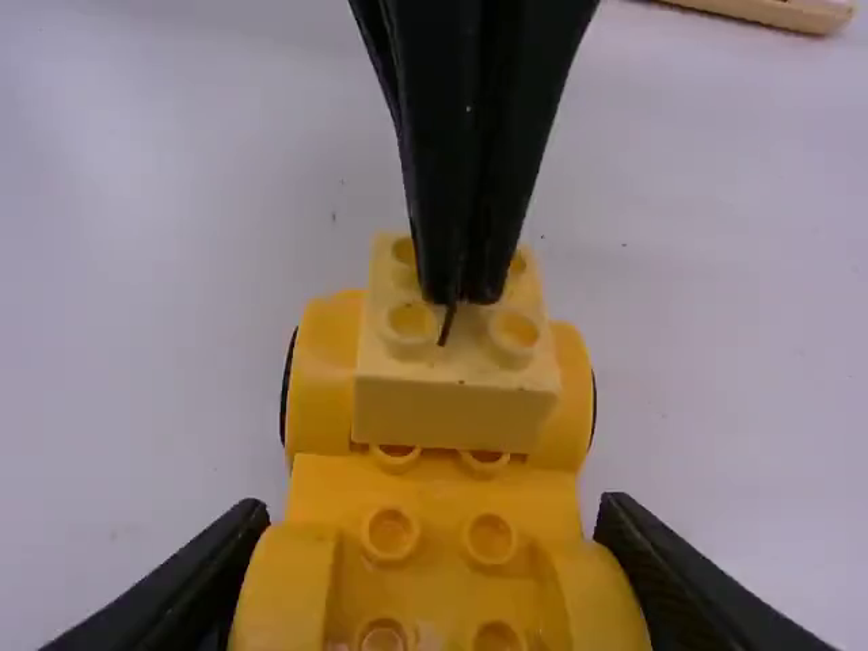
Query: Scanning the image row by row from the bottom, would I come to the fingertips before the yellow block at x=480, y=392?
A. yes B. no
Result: A. yes
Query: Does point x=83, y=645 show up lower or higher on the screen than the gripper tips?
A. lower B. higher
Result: A. lower
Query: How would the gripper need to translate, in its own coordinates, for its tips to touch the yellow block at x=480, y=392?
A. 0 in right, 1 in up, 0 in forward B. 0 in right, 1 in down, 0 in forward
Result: A. 0 in right, 1 in up, 0 in forward
